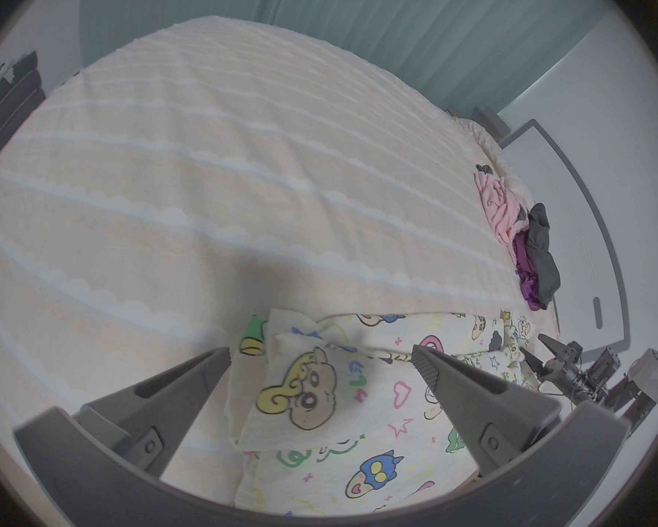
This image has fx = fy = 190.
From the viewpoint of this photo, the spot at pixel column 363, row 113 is 32.1 centimetres away.
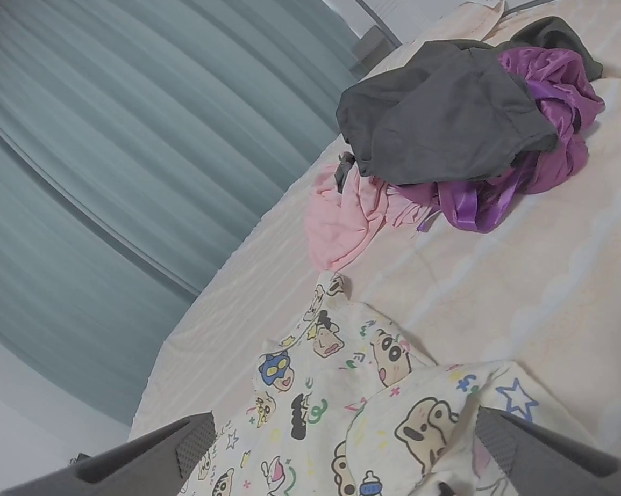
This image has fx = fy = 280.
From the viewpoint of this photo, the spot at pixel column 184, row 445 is 6.8 centimetres away.
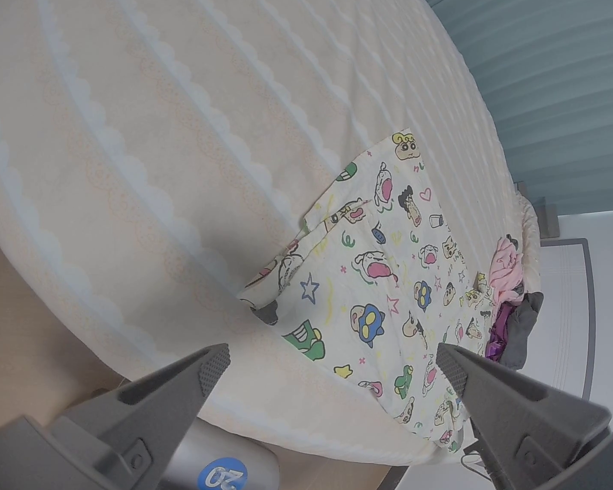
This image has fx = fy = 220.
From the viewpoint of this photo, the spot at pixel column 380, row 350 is 22.9 centimetres away.
